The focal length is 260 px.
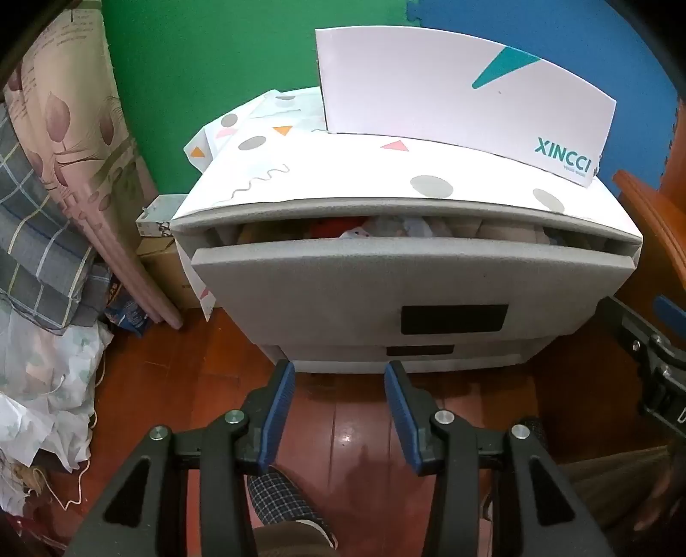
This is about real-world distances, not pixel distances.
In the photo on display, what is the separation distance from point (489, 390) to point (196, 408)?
0.70m

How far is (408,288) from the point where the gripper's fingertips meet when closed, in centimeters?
8.9

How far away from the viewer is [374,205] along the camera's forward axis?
0.557 ft

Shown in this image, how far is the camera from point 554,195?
165 millimetres

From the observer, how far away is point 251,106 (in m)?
0.38

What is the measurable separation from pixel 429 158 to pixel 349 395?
0.49 m

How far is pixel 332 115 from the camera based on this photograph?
223 millimetres

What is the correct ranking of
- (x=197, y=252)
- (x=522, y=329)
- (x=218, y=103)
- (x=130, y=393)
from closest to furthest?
(x=197, y=252), (x=522, y=329), (x=218, y=103), (x=130, y=393)

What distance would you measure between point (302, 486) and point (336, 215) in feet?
1.71

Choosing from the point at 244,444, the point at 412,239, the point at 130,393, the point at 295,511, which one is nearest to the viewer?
the point at 244,444

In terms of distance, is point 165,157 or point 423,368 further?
point 165,157

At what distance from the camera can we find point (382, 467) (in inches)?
17.60

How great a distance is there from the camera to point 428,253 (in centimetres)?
16.4

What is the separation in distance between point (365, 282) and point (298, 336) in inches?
4.31

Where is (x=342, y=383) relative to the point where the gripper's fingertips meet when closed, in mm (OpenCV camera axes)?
(9, 161, 431)

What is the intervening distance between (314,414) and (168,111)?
30.36 inches

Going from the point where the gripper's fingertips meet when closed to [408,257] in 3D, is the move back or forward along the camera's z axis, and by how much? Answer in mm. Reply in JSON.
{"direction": "forward", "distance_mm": 36}

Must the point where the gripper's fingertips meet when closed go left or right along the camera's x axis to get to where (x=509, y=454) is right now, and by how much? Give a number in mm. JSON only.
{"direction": "right", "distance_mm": 50}

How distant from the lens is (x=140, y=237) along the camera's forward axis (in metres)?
0.54

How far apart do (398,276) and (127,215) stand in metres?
0.65

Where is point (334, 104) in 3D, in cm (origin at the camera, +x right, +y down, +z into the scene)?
(-0.4, -18.8, 21.2)

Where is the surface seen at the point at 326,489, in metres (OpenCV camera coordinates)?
(-0.025, 0.395, 0.428)

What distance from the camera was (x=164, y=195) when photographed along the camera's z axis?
1.917 ft

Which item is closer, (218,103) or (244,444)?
(244,444)

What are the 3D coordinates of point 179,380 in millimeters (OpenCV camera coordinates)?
(-426, 229, 584)

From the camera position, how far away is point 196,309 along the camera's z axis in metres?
0.71

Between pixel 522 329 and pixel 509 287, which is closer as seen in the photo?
pixel 509 287
